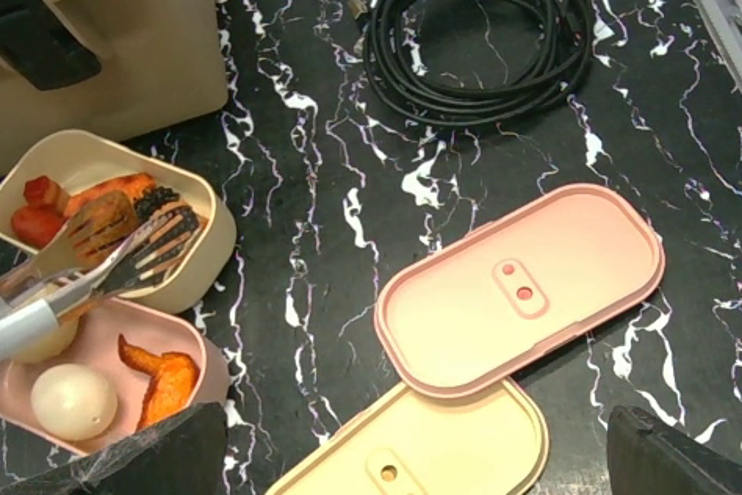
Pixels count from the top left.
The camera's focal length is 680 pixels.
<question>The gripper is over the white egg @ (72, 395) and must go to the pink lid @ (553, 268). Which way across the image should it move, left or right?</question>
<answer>right</answer>
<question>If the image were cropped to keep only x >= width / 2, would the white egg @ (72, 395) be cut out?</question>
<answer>yes</answer>
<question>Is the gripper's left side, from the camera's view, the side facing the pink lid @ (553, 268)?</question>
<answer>no</answer>
